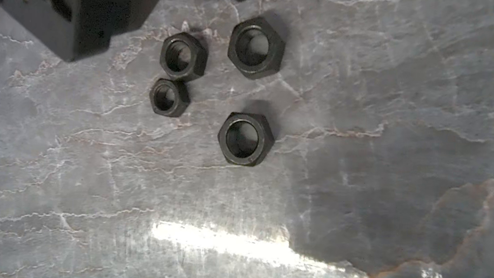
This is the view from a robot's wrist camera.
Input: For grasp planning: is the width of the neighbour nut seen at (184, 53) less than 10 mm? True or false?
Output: False
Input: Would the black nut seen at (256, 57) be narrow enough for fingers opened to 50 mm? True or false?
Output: True
